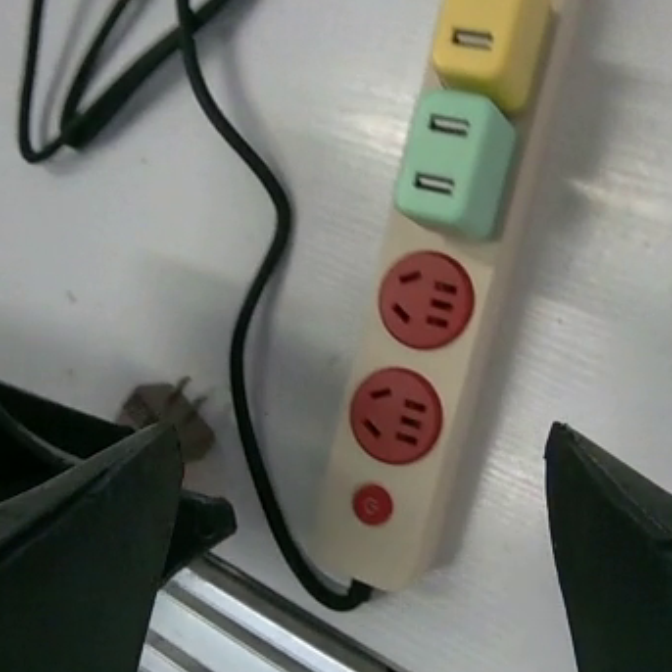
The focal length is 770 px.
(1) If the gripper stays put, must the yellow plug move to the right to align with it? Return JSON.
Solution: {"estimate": false}
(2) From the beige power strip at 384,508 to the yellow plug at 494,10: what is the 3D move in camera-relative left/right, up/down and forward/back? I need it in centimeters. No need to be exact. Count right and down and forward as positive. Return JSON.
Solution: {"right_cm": 3, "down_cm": -16, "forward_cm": -6}
